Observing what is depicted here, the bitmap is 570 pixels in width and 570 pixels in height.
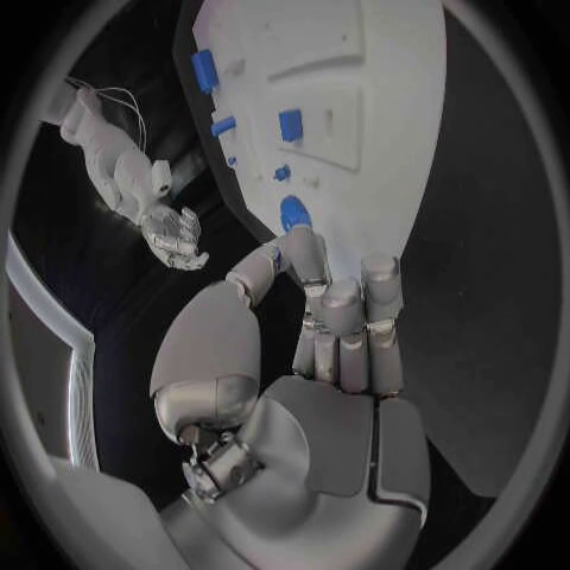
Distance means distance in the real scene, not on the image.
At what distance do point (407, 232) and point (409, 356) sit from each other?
0.152 m

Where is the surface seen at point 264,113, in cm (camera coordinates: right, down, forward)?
(-2.8, -16.5, 14.8)

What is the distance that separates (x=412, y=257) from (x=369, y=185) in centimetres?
6.1

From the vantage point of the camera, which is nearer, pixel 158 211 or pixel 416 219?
pixel 416 219

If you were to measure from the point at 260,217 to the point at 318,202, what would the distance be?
0.224 m

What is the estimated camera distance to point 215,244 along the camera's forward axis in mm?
1085

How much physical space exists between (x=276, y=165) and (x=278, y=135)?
0.043m

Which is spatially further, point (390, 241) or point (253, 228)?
point (253, 228)

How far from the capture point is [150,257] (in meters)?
1.137

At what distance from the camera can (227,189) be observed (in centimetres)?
53.6

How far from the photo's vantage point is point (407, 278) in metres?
0.132

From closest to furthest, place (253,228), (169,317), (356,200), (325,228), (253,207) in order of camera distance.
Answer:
(356,200), (325,228), (253,207), (253,228), (169,317)

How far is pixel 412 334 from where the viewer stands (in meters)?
0.157

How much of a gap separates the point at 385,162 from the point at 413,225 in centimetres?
4.4

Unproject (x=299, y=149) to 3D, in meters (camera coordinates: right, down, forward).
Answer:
(0.012, -0.110, 0.139)

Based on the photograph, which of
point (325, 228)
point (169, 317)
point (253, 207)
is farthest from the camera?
point (169, 317)

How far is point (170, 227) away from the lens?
249 mm

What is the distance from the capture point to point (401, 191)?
9.2cm

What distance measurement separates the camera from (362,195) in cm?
12.4

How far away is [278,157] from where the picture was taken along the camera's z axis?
18.5 centimetres

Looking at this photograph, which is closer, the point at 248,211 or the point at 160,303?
the point at 248,211

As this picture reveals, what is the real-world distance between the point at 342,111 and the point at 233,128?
20.7 centimetres

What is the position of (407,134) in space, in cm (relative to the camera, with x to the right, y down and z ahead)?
(7.4, -7.5, 6.5)
